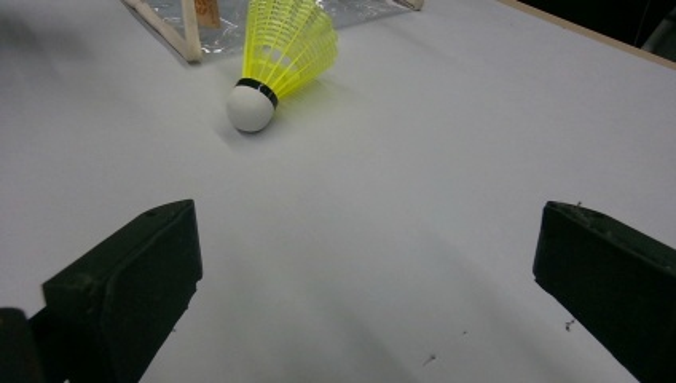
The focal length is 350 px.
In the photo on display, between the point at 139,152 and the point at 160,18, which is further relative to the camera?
the point at 160,18

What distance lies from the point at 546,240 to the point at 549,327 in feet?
0.268

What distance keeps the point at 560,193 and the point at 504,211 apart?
0.041 m

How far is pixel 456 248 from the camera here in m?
0.165

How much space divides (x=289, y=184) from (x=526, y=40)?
11.73 inches

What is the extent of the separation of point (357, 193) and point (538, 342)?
10.2 centimetres

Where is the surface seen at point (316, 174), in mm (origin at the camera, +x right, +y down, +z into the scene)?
(-11, -9, 189)

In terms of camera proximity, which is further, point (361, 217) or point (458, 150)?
point (458, 150)

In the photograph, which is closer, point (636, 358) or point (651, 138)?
point (636, 358)

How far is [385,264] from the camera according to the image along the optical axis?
0.511 ft

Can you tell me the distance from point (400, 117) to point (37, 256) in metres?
0.204

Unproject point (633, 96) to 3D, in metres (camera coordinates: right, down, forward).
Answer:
(0.242, -0.077, 0.281)

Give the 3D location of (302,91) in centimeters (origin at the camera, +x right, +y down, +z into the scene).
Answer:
(-2.5, -6.9, 24.2)

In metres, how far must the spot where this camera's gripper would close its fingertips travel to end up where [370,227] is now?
0.058

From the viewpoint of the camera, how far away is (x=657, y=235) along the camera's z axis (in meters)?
0.182

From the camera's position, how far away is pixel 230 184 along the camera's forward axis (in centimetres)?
17.9

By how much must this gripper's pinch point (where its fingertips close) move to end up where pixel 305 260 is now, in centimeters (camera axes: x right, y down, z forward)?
(-2.3, 2.4, 4.1)

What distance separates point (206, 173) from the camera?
183 millimetres

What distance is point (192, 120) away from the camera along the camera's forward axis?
0.211 m

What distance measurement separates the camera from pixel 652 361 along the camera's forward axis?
0.207 ft

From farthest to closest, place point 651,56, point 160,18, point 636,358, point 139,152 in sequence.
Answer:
point 651,56
point 160,18
point 139,152
point 636,358

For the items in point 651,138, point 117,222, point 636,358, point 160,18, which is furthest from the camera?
point 160,18

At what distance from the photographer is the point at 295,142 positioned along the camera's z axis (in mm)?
205

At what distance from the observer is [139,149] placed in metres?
0.190

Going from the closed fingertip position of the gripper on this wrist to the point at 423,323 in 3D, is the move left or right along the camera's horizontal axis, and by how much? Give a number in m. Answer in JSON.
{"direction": "right", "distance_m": 0.026}

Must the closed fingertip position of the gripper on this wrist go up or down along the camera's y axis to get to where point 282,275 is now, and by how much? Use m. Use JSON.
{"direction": "down", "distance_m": 0.029}
